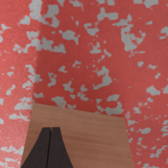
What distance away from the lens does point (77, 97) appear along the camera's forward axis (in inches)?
6.28

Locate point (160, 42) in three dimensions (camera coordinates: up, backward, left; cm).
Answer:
(2.3, -13.8, -4.1)

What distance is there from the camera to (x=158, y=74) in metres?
0.15

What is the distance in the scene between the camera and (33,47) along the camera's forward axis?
0.14 meters

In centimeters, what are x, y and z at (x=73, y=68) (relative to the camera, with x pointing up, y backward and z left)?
(0.9, -14.7, 0.6)

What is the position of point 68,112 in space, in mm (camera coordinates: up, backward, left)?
(-18, -161, 10)

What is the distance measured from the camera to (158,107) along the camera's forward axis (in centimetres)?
16.6

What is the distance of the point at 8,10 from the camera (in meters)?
0.13

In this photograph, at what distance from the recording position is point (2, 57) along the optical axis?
0.466 feet

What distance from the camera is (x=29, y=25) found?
131 millimetres

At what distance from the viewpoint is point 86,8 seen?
0.415ft

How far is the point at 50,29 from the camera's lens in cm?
13.3
